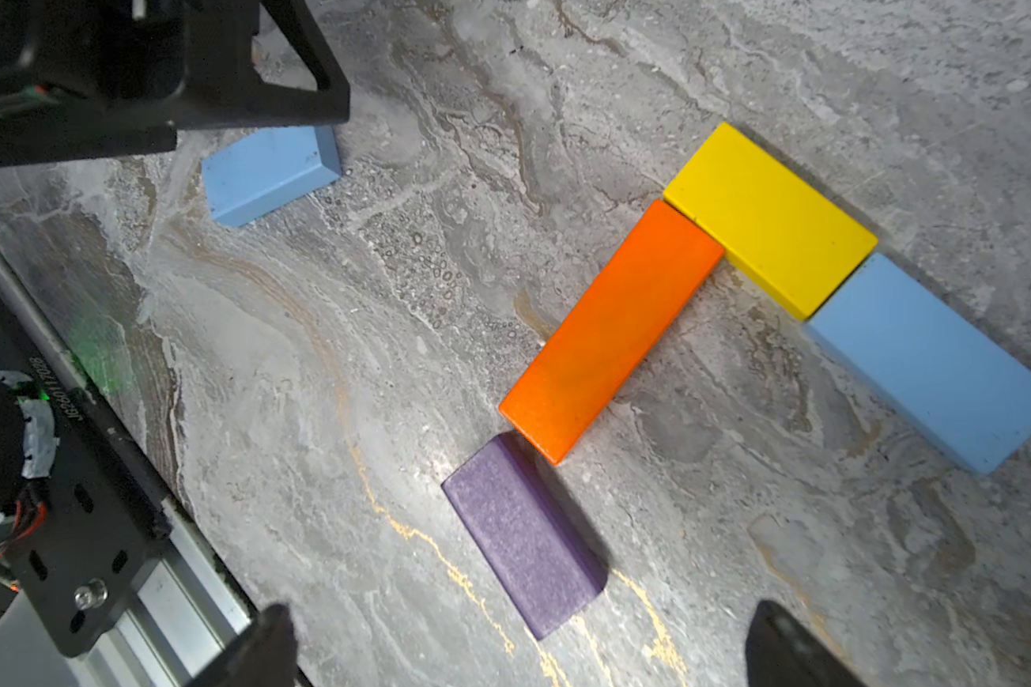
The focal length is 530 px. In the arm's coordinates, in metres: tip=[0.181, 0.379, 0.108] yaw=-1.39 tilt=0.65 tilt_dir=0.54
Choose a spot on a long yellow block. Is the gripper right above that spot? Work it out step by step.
Long yellow block: at (794, 242)
Going straight down, the gripper lands at: (600, 524)
Gap right in the picture ~ 0.064 m
Gap up in the picture ~ 0.088 m
Picture right, in the arm's axes = (cos(yaw), sin(yaw)) = (cos(-1.39), sin(-1.39)) = (0.180, -0.984)
Picture up, in the arm's axes = (-sin(yaw), cos(yaw)) = (0.984, 0.180)
Move = gap right * picture right + gap up * picture up = 0.064 * (0.180, -0.984) + 0.088 * (0.984, 0.180) = (0.098, -0.047) m
Target = tip + move = (0.181, 0.379) + (0.098, -0.047) = (0.279, 0.332) m
Length of the move = sqrt(0.098**2 + (-0.047)**2) = 0.109 m
Lined up (within 0.02 m)? 0.109 >= 0.02, so no
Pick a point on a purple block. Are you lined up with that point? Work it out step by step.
Purple block: at (552, 575)
Going straight down, the gripper lands at: (600, 524)
Gap right in the picture ~ -0.015 m
Gap up in the picture ~ -0.014 m
Picture right, in the arm's axes = (cos(yaw), sin(yaw)) = (cos(-1.39), sin(-1.39)) = (0.180, -0.984)
Picture up, in the arm's axes = (-sin(yaw), cos(yaw)) = (0.984, 0.180)
Move = gap right * picture right + gap up * picture up = -0.015 * (0.180, -0.984) + (-0.014) * (0.984, 0.180) = (-0.016, 0.012) m
Target = tip + move = (0.181, 0.379) + (-0.016, 0.012) = (0.165, 0.391) m
Length of the move = sqrt((-0.016)**2 + 0.012**2) = 0.02000 m
Lined up (within 0.02 m)? 0.02000 >= 0.02, so no
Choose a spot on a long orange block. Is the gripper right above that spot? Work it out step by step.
Long orange block: at (662, 262)
Going straight down, the gripper lands at: (600, 524)
Gap right in the picture ~ 0.024 m
Gap up in the picture ~ 0.085 m
Picture right, in the arm's axes = (cos(yaw), sin(yaw)) = (cos(-1.39), sin(-1.39)) = (0.180, -0.984)
Picture up, in the arm's axes = (-sin(yaw), cos(yaw)) = (0.984, 0.180)
Move = gap right * picture right + gap up * picture up = 0.024 * (0.180, -0.984) + 0.085 * (0.984, 0.180) = (0.088, -0.008) m
Target = tip + move = (0.181, 0.379) + (0.088, -0.008) = (0.269, 0.371) m
Length of the move = sqrt(0.088**2 + (-0.008)**2) = 0.088 m
Lined up (within 0.02 m)? 0.088 >= 0.02, so no
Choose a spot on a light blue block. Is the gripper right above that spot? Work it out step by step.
Light blue block: at (947, 377)
Going straight down, the gripper lands at: (600, 524)
Gap right in the picture ~ 0.102 m
Gap up in the picture ~ 0.048 m
Picture right, in the arm's axes = (cos(yaw), sin(yaw)) = (cos(-1.39), sin(-1.39)) = (0.180, -0.984)
Picture up, in the arm's axes = (-sin(yaw), cos(yaw)) = (0.984, 0.180)
Move = gap right * picture right + gap up * picture up = 0.102 * (0.180, -0.984) + 0.048 * (0.984, 0.180) = (0.066, -0.092) m
Target = tip + move = (0.181, 0.379) + (0.066, -0.092) = (0.247, 0.287) m
Length of the move = sqrt(0.066**2 + (-0.092)**2) = 0.113 m
Lined up (within 0.02 m)? 0.113 >= 0.02, so no
